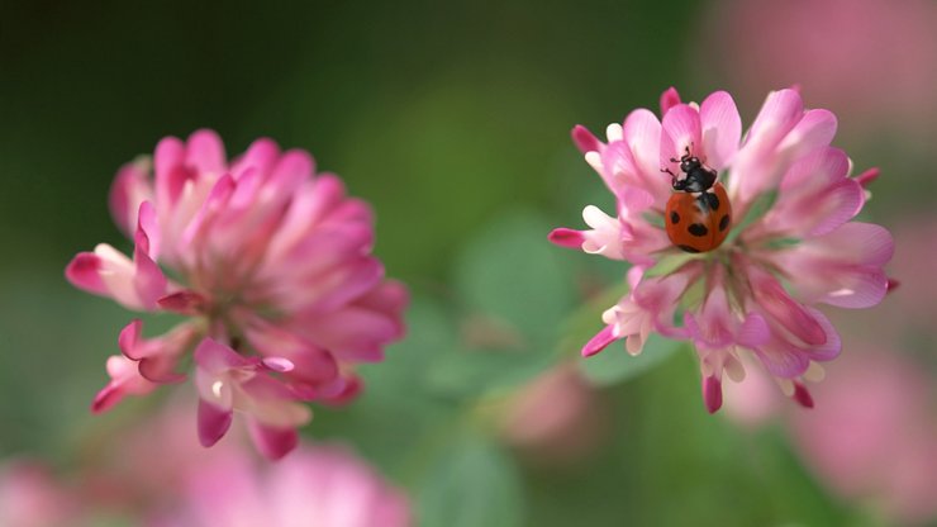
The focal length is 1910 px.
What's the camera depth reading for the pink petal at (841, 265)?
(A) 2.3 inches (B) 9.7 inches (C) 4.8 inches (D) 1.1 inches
C
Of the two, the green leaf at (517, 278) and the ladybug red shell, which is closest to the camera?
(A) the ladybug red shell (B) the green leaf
A
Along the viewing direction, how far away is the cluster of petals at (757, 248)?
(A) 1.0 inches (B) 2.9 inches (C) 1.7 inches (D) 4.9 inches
D
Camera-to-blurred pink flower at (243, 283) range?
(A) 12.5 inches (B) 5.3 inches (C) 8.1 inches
B
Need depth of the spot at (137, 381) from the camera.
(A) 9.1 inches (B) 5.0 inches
B
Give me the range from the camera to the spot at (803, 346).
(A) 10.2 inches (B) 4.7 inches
B
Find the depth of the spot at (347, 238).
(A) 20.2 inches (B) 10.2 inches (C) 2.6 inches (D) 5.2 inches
D
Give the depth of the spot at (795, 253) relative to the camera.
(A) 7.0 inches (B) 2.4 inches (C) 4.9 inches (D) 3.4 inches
C
